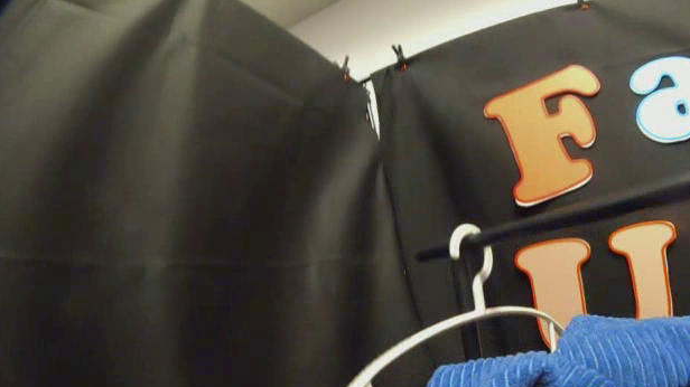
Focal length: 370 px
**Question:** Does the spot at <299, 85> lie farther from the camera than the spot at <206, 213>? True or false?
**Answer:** true

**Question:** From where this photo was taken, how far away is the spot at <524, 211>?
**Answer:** 64.6cm

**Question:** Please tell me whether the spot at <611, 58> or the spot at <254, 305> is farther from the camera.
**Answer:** the spot at <611, 58>

